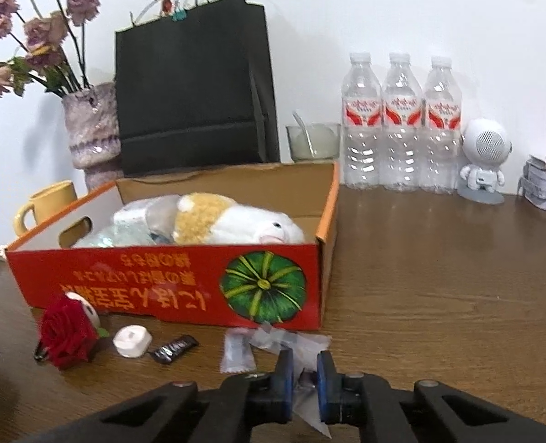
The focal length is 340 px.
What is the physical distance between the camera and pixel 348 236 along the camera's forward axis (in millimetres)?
376

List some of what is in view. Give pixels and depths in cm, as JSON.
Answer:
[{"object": "red cardboard box", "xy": [166, 278], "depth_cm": 23.5}, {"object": "dark wrapped candy", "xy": [172, 350], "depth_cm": 21.8}, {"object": "plush toy", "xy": [230, 223], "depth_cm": 29.3}]

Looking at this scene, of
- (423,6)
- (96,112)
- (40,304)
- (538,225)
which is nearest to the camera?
(40,304)

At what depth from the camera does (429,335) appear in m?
0.213

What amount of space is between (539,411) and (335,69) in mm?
539

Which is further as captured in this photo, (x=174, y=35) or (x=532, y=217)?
(x=174, y=35)

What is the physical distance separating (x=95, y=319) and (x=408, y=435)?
0.253 meters

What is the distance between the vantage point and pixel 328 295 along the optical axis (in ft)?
0.895

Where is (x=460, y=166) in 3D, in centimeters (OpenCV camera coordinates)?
(30.2, -10.1, 49.5)

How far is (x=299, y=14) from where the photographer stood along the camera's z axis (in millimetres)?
499

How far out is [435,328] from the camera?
21.8 centimetres

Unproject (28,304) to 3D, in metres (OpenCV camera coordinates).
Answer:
(-0.280, 0.079, 0.304)

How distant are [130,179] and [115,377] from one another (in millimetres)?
332

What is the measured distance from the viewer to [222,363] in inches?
8.24

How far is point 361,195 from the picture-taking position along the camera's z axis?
0.510 meters

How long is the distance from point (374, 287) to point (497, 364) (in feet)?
0.413

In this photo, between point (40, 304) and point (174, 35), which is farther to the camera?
point (174, 35)

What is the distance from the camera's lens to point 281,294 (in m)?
0.220
